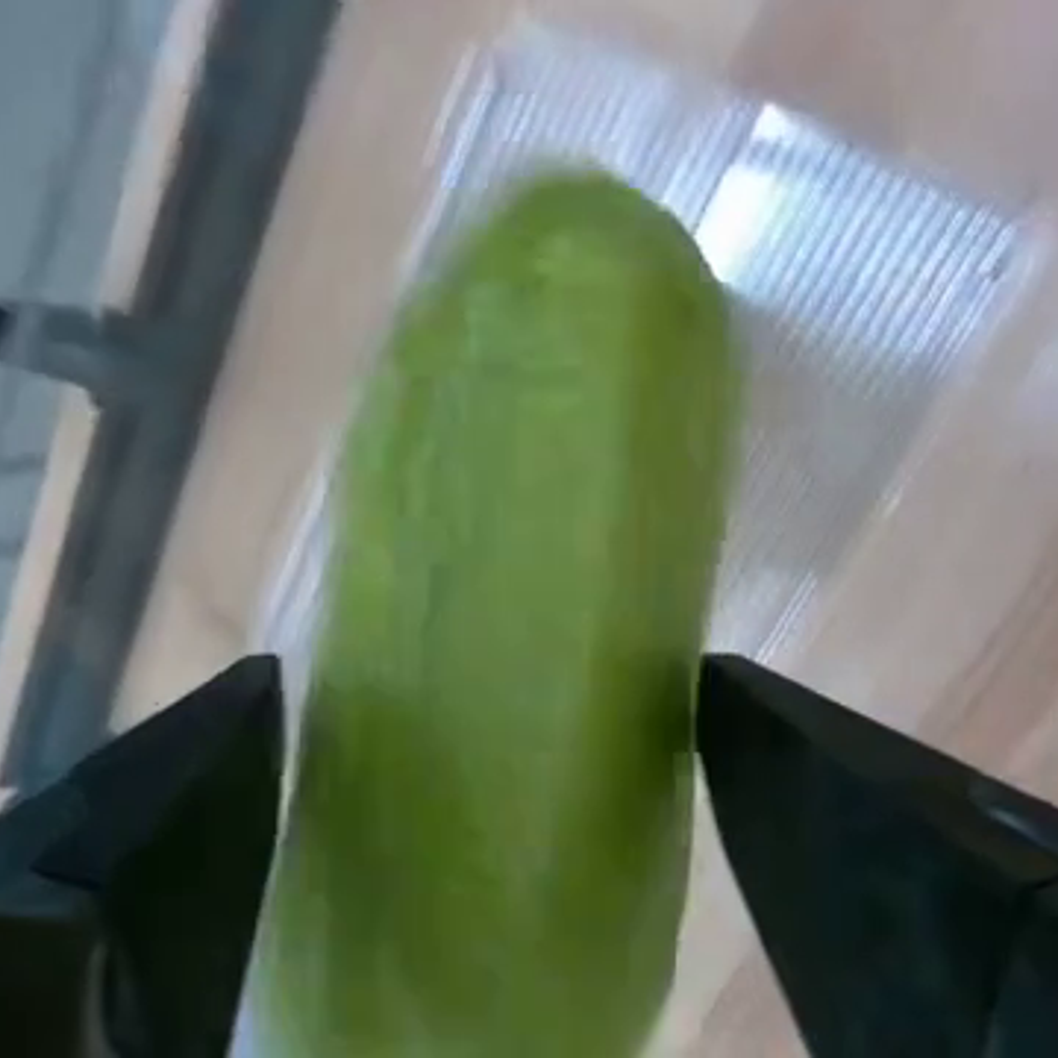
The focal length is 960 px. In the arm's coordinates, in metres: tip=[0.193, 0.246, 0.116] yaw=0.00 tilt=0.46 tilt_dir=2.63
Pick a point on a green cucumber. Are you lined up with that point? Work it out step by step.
Green cucumber: at (527, 589)
Going straight down, the gripper lands at: (490, 703)
Offset right in the image ≈ 0.008 m
Offset up in the image ≈ 0.016 m
Image right, in the arm's axes = (cos(yaw), sin(yaw)) = (cos(0.00), sin(0.00)) = (1.000, 0.000)
Image up, in the arm's axes = (-sin(yaw), cos(yaw)) = (0.000, 1.000)
Move = offset right × image right + offset up × image up = 0.008 × (1.000, 0.000) + 0.016 × (0.000, 1.000) = (0.008, 0.016) m
New position = tip + move = (0.193, 0.246) + (0.008, 0.016) = (0.201, 0.262) m
Length of the move = √(0.008² + 0.016²) = 0.018 m
Lined up (within 0.02 m)? 0.018 < 0.02, so yes
